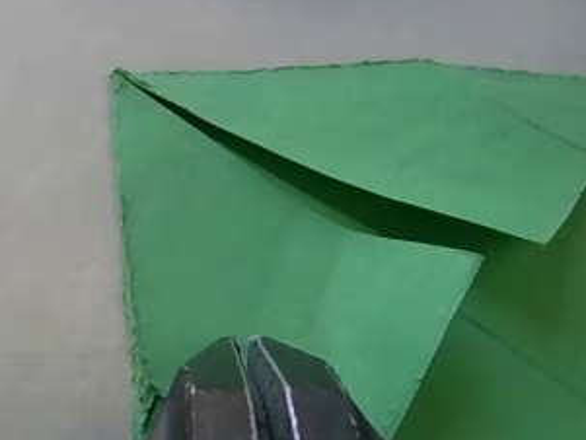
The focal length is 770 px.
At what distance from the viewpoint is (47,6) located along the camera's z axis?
13.3 cm

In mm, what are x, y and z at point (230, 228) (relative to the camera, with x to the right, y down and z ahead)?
(-9, 1, 113)

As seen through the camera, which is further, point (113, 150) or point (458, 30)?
point (458, 30)

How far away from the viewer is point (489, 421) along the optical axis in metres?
0.105

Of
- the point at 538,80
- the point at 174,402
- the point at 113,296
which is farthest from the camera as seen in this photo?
the point at 538,80

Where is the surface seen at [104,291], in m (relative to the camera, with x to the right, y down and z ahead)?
(-0.026, 0.010, 0.104)

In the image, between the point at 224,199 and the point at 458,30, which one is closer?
the point at 224,199

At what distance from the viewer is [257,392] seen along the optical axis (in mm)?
78

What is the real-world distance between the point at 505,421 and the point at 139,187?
0.061 meters

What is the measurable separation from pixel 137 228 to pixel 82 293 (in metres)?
0.013

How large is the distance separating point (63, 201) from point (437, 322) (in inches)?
2.20

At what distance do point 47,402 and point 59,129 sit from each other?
4.6 cm

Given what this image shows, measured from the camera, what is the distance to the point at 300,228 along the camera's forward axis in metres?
0.116

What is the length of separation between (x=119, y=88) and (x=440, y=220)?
55mm

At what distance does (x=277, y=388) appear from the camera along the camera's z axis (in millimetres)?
76

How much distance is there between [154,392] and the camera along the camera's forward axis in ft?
0.319

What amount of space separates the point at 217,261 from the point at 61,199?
0.025m

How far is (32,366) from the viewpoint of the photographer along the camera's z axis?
9.4cm

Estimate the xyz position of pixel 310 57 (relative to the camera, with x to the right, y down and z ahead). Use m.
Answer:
(0.003, -0.028, 0.141)

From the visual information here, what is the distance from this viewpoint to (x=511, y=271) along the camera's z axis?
0.120 meters

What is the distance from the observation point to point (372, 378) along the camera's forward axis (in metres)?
0.102

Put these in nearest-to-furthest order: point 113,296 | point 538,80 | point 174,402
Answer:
point 174,402, point 113,296, point 538,80

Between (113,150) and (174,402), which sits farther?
(113,150)
